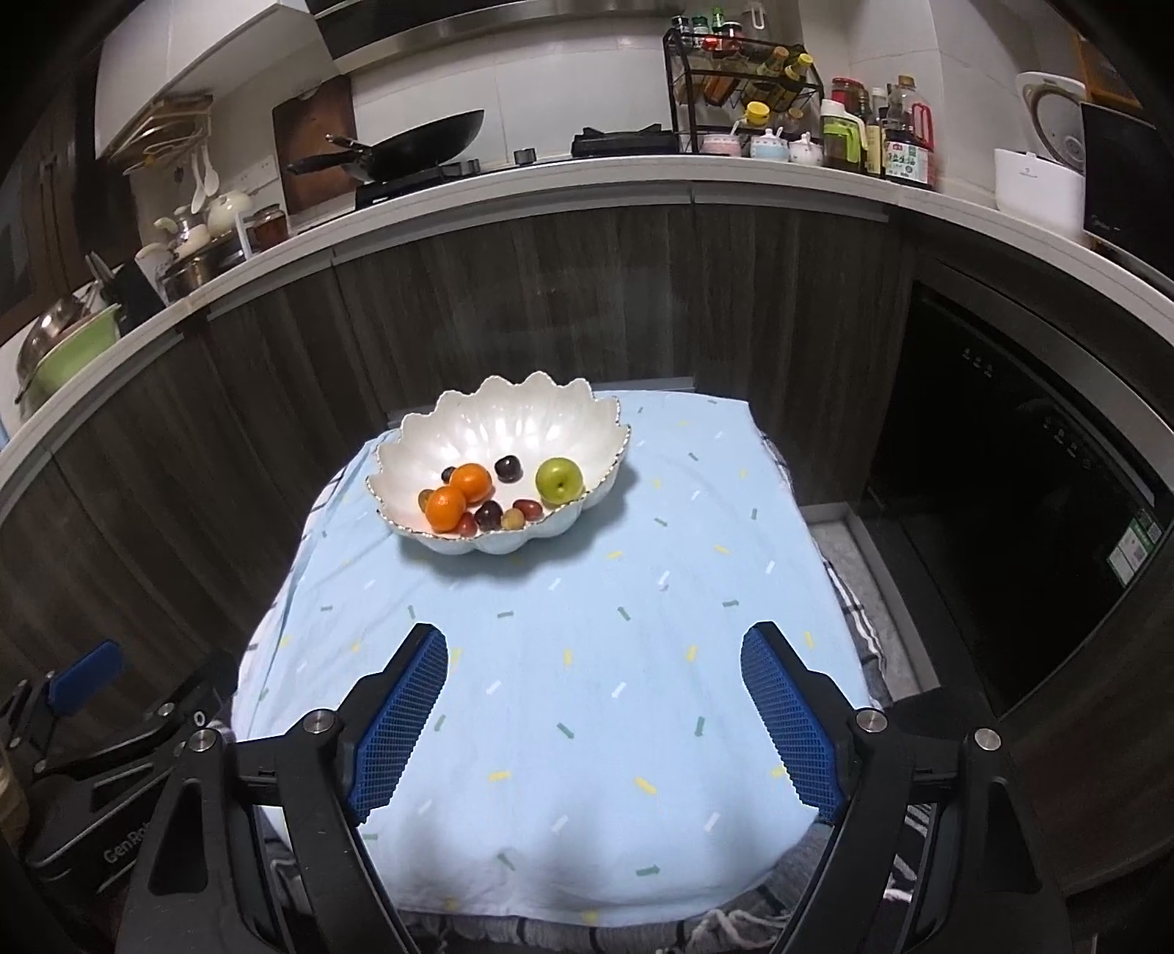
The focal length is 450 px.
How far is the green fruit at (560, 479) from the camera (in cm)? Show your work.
Physical span ≈ 4.6 cm
Edges: (538, 490), (581, 470)
Span in the image = √((581 - 538)² + (490 - 470)²) = 47 px
Distance from the camera = focal length · physical span / span in the image = 450 · 4.6 / 47 = 44.0 cm
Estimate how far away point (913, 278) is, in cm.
56.1
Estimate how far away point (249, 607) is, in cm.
77.8
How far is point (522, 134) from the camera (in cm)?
86.9
